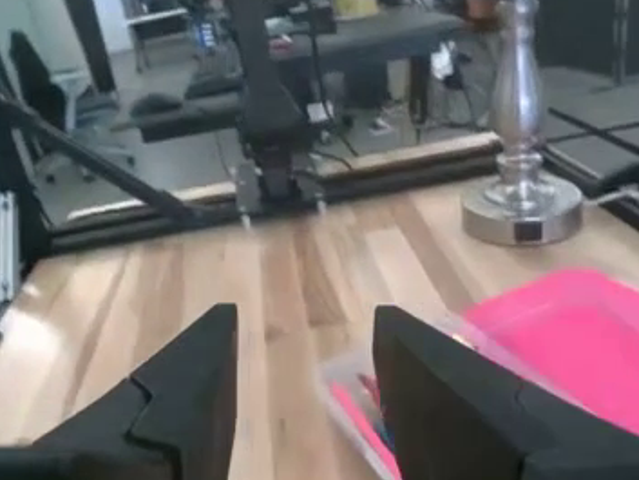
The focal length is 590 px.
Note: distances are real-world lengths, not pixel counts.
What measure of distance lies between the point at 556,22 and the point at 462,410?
4654 millimetres

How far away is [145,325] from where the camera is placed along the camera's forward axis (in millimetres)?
620

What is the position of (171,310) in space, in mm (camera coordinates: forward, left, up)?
(640, 165, -78)

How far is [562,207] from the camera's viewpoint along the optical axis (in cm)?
65.8

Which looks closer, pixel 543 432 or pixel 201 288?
pixel 543 432

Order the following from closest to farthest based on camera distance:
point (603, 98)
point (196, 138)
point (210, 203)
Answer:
point (210, 203), point (196, 138), point (603, 98)

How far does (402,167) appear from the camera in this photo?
882 millimetres

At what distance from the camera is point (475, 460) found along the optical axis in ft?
0.233

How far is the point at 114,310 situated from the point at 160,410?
24.95 inches

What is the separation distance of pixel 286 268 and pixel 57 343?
0.881ft

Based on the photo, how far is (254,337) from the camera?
1.881ft

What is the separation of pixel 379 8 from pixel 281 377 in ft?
4.202

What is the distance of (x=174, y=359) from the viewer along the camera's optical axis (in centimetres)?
8.0

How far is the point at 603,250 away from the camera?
62.9 cm

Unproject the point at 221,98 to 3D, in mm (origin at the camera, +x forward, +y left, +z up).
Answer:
(1281, 218, 312)

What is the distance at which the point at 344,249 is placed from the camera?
713mm

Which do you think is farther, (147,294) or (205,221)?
(205,221)

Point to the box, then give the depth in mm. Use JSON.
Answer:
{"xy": [352, 392], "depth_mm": 456}
